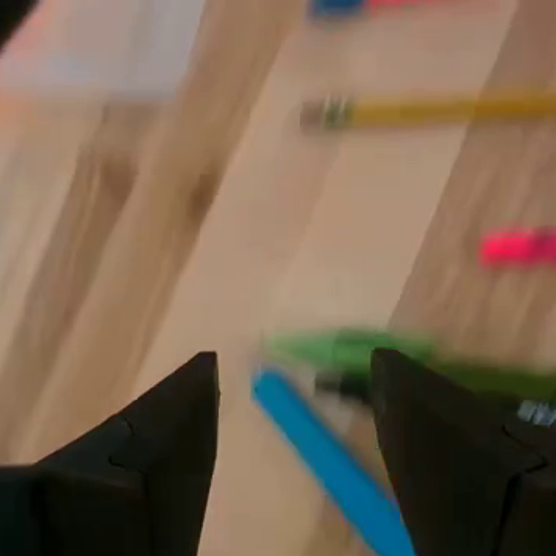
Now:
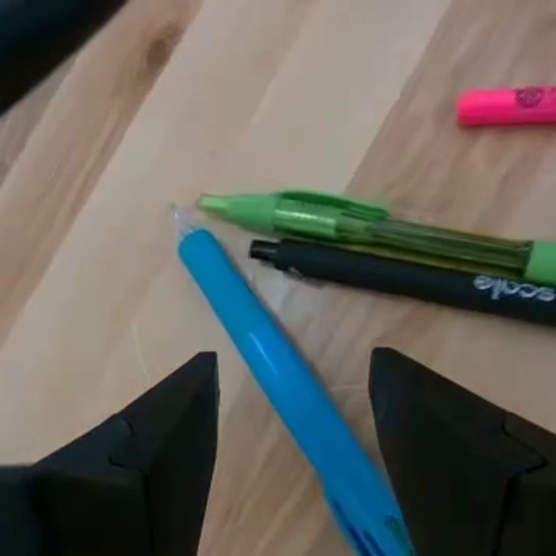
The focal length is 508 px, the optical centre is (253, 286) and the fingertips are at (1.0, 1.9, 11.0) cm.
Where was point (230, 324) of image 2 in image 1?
[308, 455]
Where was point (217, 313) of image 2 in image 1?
[295, 447]
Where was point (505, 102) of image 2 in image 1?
[522, 246]
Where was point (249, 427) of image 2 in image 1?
[336, 543]
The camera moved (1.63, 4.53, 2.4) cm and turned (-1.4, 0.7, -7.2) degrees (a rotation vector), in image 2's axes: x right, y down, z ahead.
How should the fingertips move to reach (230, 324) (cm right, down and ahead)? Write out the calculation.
Match in image 1: (308, 455)
Lens distortion: small
Without the rotation = (308, 455) rotated by (1.4, -0.7, 7.2) degrees = (281, 446)
Shift in y = 446 − 324 = 122 px
Pixels from centre = 446 − 286 = 160 px
Depth = (focal length × move down − pixels from centre × move ahead) ÷ shift = (508 × 4.53 − 160 × 2.4) ÷ 122 = (2301.24 − 384) ÷ 122 = 1917.24 ÷ 122 = 15.7 cm
Right of the camera = (x − centre x) × depth ÷ focal length = (230 − 253) × 15.7 ÷ 508 = -0.7 cm
Down from the camera = (y − centre y) × depth ÷ focal length = (324 − 286) × 15.7 ÷ 508 = 1.2 cm
From the fingertips = (right, down, depth) − fingertips = (-0.7, 1.2, 15.7) − (1.0, 1.9, 11.0) = (-1.7, -0.7, 4.7) cm
Is that point where the fingertips would close? no
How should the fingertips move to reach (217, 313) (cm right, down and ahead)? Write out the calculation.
Match in image 1: (295, 447)
Lens distortion: small
Without the rotation = (295, 447) rotated by (1.4, -0.7, 7.2) degrees = (269, 437)
Shift in y = 437 − 313 = 124 px
Pixels from centre = 437 − 286 = 151 px
Depth = (focal length × move down − pixels from centre × move ahead) ÷ shift = (508 × 4.53 − 151 × 2.4) ÷ 124 = (2301.24 − 362.4) ÷ 124 = 1938.84 ÷ 124 = 15.6 cm
Right of the camera = (x − centre x) × depth ÷ focal length = (217 − 253) × 15.6 ÷ 508 = -1.1 cm
Down from the camera = (y − centre y) × depth ÷ focal length = (313 − 286) × 15.6 ÷ 508 = 0.8 cm
From the fingertips = (right, down, depth) − fingertips = (-1.1, 0.8, 15.6) − (1.0, 1.9, 11.0) = (-2.1, -1.1, 4.6) cm
Is that point where the fingertips would close? no
